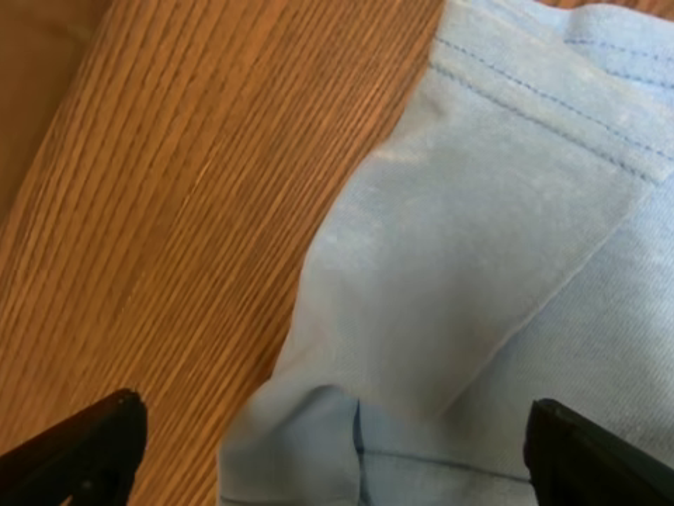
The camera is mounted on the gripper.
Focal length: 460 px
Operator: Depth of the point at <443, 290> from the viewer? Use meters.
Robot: approximately 0.133 m
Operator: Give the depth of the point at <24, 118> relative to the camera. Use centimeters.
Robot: approximately 19.3 cm
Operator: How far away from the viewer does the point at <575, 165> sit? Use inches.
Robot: approximately 4.7 in
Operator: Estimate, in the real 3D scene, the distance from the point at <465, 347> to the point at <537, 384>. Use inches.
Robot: approximately 0.8 in
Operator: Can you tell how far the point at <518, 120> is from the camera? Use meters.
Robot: approximately 0.125 m
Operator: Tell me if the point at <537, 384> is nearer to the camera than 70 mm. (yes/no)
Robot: no
